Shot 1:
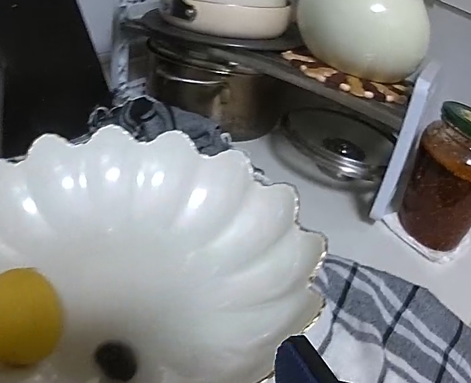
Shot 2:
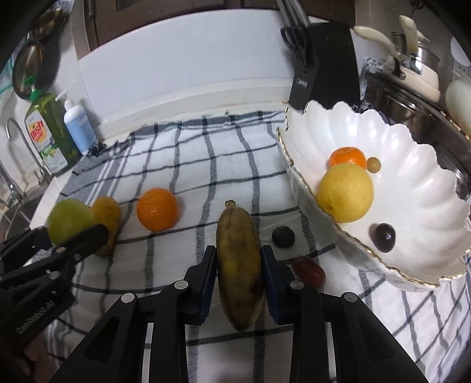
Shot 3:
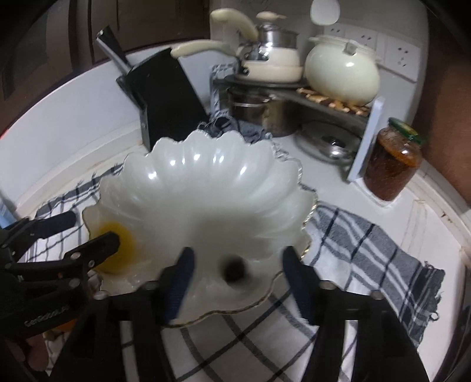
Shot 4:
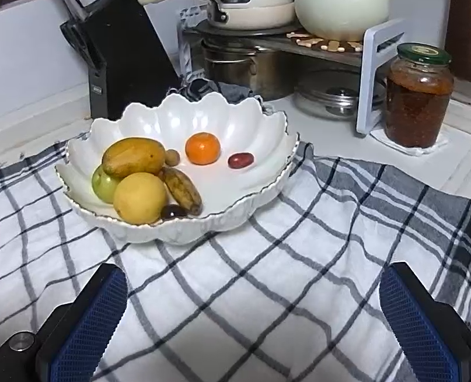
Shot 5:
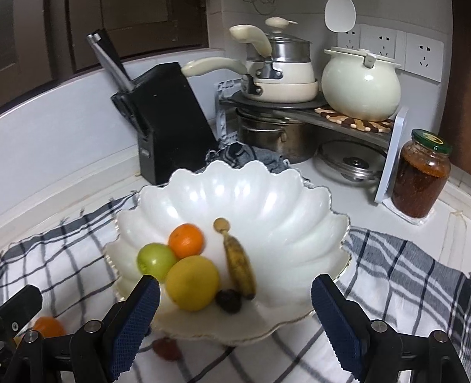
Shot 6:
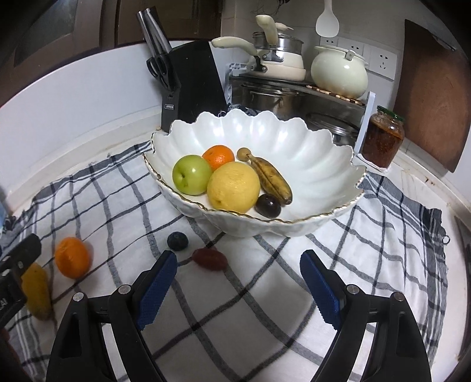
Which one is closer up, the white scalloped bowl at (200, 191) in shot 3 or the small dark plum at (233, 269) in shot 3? That would be the small dark plum.
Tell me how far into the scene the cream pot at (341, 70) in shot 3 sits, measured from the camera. Looks like 8.3 in.
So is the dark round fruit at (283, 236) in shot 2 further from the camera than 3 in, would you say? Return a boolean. true
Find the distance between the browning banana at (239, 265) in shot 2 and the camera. Maybe 3.9 in.
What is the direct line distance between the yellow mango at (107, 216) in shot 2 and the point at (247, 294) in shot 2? Roughly 6.7 in in a straight line.
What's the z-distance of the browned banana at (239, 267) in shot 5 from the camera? It's about 9.8 in away.
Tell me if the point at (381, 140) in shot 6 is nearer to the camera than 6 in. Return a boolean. false
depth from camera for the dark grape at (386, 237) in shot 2 4.9 in.
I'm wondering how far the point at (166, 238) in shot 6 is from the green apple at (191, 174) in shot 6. It's about 3.0 in.
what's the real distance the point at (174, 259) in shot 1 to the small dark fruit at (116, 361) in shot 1 approx 4.8 in
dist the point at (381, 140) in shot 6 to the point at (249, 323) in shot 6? Close to 17.4 in.
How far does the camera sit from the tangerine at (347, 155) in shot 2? 6.8 in or so.
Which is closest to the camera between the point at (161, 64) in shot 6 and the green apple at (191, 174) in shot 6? The green apple at (191, 174) in shot 6 sits closer.
